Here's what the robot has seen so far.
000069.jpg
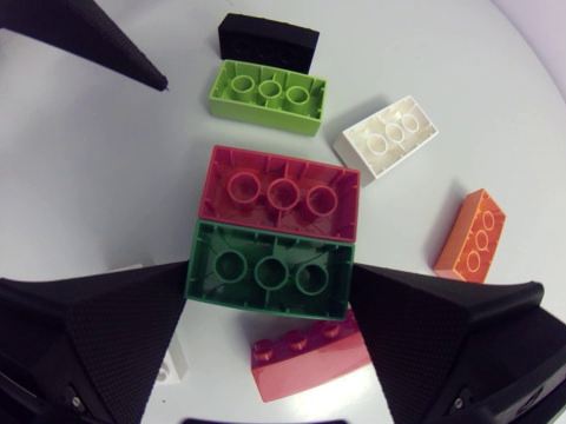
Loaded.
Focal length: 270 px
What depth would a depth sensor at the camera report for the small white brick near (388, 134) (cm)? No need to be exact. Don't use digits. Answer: fourteen centimetres
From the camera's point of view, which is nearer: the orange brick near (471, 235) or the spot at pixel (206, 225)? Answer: the spot at pixel (206, 225)
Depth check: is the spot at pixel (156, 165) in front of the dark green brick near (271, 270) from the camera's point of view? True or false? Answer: false
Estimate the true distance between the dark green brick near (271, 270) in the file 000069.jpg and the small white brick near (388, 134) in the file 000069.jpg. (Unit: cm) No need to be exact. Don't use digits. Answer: ten centimetres
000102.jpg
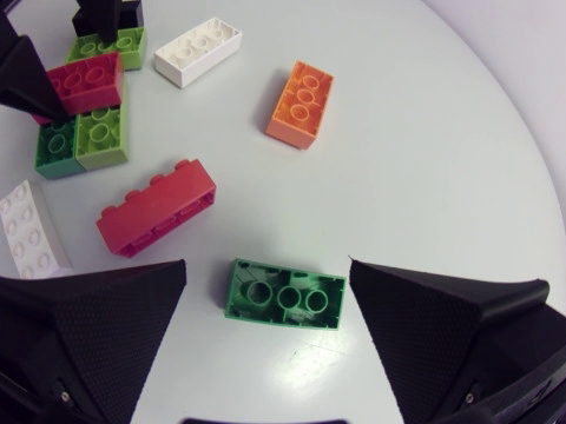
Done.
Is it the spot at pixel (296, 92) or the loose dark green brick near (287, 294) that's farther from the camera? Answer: the spot at pixel (296, 92)
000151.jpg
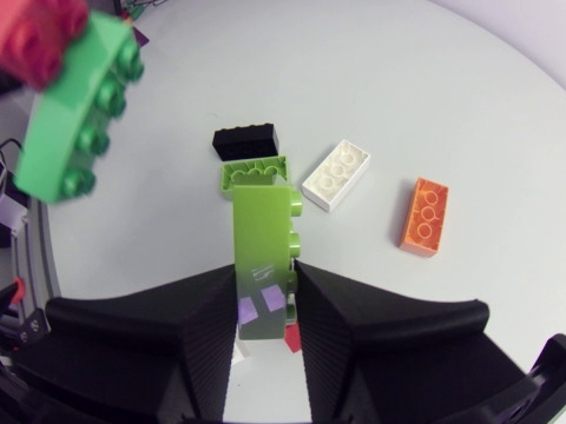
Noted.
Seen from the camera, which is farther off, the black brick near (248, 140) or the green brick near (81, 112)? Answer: the black brick
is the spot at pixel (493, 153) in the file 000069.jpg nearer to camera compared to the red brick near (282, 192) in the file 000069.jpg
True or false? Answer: false
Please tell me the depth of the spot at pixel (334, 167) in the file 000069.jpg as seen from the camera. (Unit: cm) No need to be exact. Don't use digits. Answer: eleven centimetres
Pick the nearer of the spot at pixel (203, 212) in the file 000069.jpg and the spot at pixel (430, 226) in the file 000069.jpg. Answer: the spot at pixel (203, 212) in the file 000069.jpg
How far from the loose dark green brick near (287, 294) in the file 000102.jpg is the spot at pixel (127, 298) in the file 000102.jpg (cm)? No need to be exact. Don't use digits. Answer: nine centimetres
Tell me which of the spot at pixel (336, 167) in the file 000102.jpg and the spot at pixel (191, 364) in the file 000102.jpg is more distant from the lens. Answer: the spot at pixel (336, 167) in the file 000102.jpg
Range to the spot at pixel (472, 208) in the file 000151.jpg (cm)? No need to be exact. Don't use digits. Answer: twenty-two centimetres
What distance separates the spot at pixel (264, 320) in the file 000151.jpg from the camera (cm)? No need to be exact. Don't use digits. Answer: eleven centimetres
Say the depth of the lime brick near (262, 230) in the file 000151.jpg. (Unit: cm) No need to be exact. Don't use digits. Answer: eleven centimetres
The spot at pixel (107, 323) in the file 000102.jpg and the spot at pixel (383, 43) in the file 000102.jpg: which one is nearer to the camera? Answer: the spot at pixel (107, 323) in the file 000102.jpg
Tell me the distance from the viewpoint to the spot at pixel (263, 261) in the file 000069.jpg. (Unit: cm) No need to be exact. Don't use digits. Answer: ten centimetres
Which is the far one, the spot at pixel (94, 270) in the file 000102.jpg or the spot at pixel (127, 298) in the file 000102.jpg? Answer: the spot at pixel (94, 270) in the file 000102.jpg
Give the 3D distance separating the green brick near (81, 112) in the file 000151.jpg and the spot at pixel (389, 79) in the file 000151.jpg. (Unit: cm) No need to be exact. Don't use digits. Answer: thirty-four centimetres
